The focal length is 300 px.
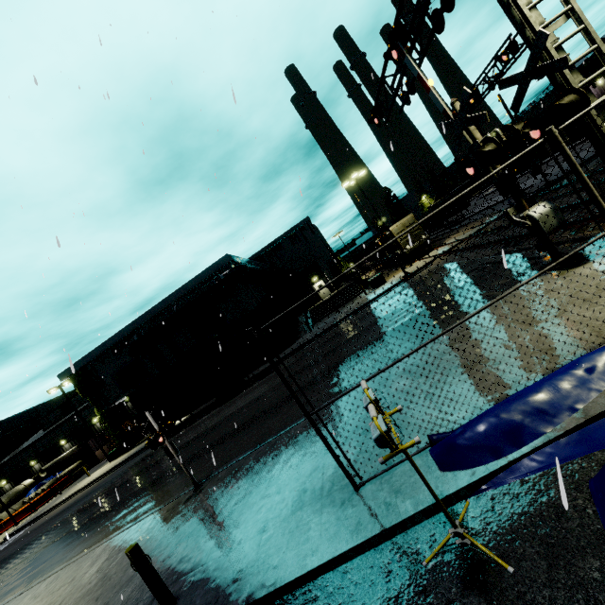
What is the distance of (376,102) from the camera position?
13.0 meters

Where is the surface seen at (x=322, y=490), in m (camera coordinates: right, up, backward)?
(0.36, -3.35, -5.41)

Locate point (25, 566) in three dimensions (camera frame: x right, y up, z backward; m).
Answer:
(-13.63, -12.98, -14.86)

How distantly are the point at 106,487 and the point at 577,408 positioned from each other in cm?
2747

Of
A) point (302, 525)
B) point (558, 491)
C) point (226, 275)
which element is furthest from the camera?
point (226, 275)

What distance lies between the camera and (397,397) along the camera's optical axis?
683cm

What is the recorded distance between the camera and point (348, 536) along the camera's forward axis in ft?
13.5

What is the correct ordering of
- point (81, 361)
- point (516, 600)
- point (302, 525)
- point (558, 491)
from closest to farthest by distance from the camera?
1. point (516, 600)
2. point (558, 491)
3. point (302, 525)
4. point (81, 361)

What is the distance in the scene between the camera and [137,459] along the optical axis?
24312 mm

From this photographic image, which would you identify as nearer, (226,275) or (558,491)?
(558,491)

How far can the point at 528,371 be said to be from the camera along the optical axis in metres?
4.92

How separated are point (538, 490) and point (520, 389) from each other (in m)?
1.71

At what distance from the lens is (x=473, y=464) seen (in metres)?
3.92

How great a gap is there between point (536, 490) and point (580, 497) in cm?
40

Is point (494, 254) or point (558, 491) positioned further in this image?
point (494, 254)

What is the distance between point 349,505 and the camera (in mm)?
4656

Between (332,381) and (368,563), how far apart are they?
8.07m

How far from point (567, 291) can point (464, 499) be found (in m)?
5.33

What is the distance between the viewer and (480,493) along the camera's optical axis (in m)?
3.69

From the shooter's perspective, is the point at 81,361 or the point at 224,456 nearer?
the point at 224,456

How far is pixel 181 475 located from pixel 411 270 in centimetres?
2110

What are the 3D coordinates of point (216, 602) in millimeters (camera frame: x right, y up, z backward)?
(-1288, -4469, -4504)

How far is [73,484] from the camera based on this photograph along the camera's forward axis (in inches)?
1478
